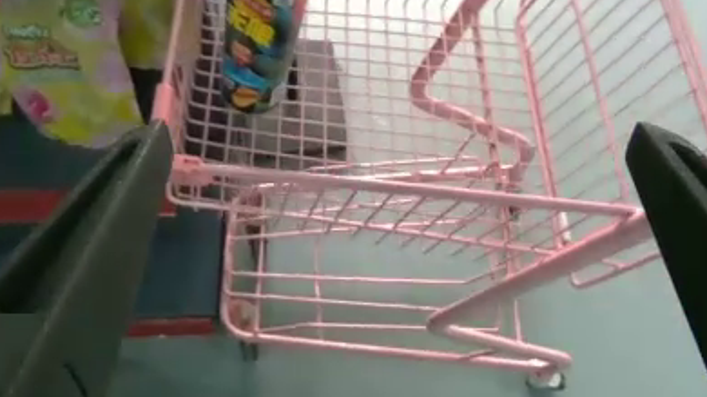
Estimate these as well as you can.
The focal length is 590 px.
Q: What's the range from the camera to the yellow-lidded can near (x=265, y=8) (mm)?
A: 479
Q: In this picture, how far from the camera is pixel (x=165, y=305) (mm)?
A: 1018
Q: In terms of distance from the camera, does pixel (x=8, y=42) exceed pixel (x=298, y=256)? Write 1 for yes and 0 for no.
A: 0
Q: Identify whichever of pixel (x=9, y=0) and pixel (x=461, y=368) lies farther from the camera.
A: pixel (x=461, y=368)
